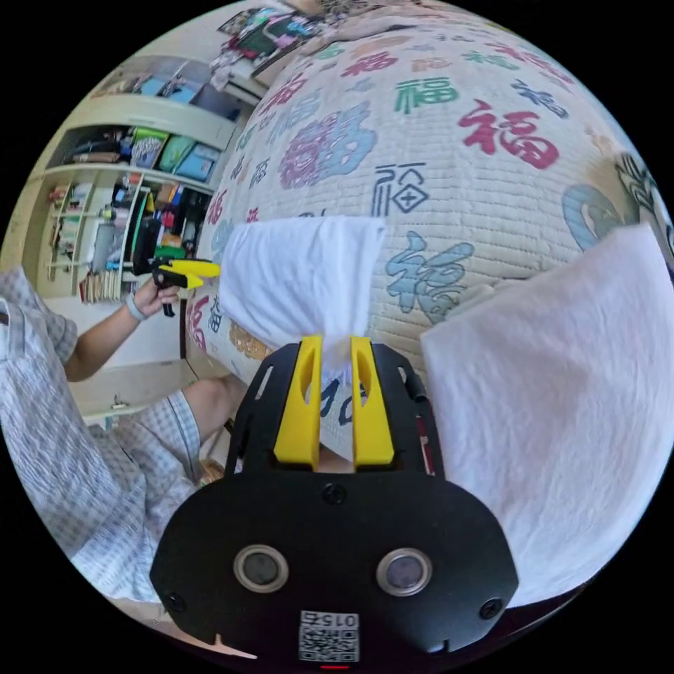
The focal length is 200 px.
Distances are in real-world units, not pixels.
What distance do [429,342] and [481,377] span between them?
4.2 cm

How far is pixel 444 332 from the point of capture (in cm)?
11.5

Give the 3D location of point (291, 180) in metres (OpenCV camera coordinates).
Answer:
(-0.072, -0.267, 0.255)

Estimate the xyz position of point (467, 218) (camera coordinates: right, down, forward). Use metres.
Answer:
(0.120, -0.113, 0.133)

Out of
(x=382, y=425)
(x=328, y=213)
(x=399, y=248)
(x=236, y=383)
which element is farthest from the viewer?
(x=236, y=383)

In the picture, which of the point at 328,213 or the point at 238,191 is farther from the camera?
the point at 238,191

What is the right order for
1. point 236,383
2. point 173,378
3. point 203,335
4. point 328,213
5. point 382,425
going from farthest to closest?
point 173,378 → point 236,383 → point 203,335 → point 328,213 → point 382,425

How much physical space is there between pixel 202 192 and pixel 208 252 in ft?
5.787

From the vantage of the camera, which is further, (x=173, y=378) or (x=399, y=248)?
(x=173, y=378)

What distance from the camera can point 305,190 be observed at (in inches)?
9.44

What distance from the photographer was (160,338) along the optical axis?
196.2 cm

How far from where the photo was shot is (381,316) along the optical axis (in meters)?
0.197

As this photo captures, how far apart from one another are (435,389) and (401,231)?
0.506ft

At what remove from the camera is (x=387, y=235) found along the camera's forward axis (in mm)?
183

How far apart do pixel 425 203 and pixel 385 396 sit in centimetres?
18.9

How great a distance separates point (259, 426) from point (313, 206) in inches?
10.90

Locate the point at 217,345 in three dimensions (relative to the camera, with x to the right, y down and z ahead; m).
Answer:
(-0.286, 0.006, 0.430)

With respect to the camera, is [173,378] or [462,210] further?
[173,378]

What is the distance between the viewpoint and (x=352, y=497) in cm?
4.4

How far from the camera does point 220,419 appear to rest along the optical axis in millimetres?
501

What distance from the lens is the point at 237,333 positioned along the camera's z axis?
0.369m

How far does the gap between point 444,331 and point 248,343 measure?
1.077 ft

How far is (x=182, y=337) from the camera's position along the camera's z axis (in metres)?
2.235
